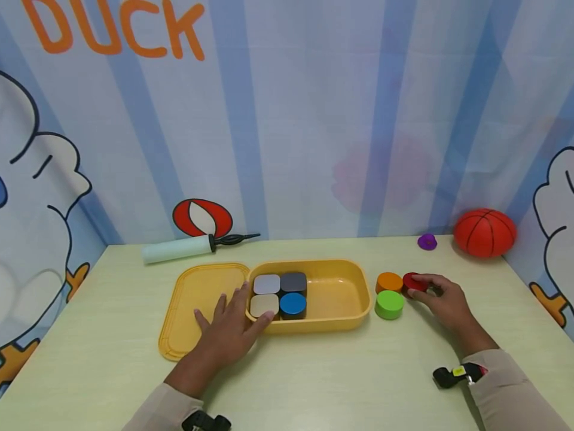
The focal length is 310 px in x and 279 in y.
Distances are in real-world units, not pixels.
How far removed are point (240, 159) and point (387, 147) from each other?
0.316 metres

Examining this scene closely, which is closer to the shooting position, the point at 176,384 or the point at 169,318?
the point at 176,384

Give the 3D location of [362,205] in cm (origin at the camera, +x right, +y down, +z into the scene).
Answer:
(18.5, -2.7, 75.1)

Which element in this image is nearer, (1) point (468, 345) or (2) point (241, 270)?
(1) point (468, 345)

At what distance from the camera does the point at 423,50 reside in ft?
1.773

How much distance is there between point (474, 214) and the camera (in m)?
0.695

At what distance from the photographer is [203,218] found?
2.520 feet

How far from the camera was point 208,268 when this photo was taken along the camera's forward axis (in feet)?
2.391

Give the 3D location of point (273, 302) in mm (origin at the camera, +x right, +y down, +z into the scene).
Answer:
(-27, 187, 608)

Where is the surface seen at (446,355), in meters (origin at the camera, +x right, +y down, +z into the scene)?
(0.291, 0.282, 0.548)

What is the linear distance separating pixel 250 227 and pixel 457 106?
1.808ft

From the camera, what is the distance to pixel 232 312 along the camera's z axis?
557mm

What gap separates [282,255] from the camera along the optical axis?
2.525 feet

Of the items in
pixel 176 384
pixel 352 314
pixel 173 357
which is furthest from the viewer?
pixel 352 314

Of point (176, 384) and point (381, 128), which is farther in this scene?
point (381, 128)

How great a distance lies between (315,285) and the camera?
658 mm

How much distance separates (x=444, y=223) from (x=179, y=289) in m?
0.677

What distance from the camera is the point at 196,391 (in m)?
0.461

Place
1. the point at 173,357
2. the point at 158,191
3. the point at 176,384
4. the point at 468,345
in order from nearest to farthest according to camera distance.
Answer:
the point at 176,384
the point at 468,345
the point at 173,357
the point at 158,191

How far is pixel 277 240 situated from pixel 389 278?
0.315 metres

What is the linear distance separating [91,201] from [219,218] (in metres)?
0.286

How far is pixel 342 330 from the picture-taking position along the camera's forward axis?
0.592 metres

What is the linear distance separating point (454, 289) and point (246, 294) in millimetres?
394
